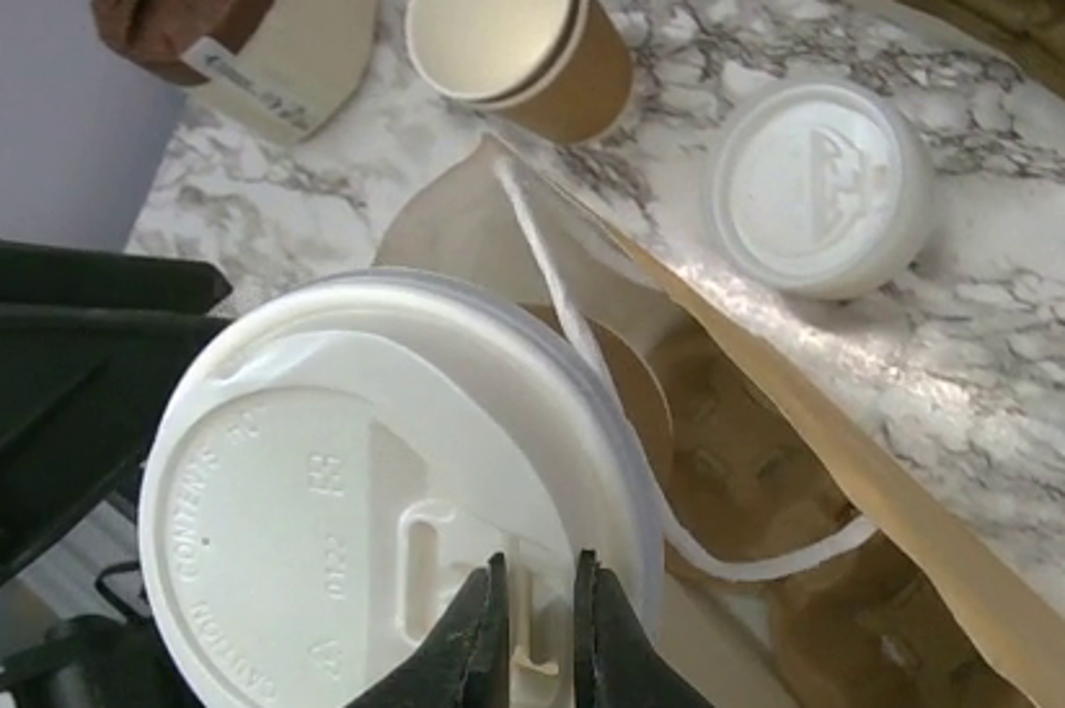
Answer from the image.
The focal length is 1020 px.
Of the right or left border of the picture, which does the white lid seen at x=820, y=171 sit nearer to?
right
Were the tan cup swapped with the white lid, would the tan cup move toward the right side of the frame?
yes
